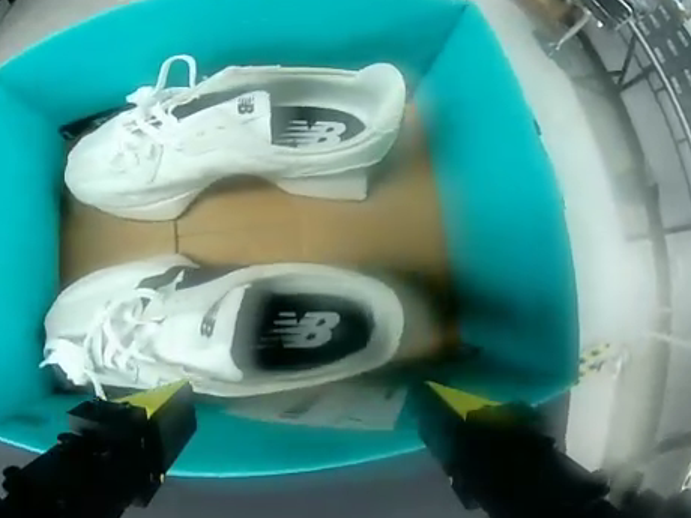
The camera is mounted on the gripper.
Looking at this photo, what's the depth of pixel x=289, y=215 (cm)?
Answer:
Its depth is about 27.5 cm.
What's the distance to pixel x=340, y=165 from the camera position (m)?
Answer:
0.220 m, roughly.
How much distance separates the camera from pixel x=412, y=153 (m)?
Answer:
The camera is 0.303 m from pixel x=412, y=153.
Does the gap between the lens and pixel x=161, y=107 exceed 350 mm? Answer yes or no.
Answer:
No
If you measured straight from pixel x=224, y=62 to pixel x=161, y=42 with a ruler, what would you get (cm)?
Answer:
About 5.9 cm.
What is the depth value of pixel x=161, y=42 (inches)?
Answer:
It's about 6.8 in away.
